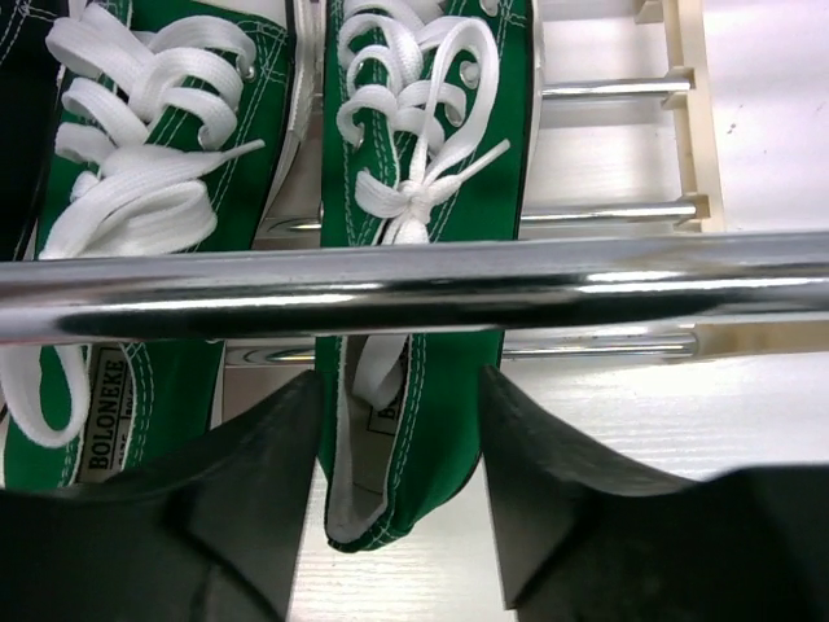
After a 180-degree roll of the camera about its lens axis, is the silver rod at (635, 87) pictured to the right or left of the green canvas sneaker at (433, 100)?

Left

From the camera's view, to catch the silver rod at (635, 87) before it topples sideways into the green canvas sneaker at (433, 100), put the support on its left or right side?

Left

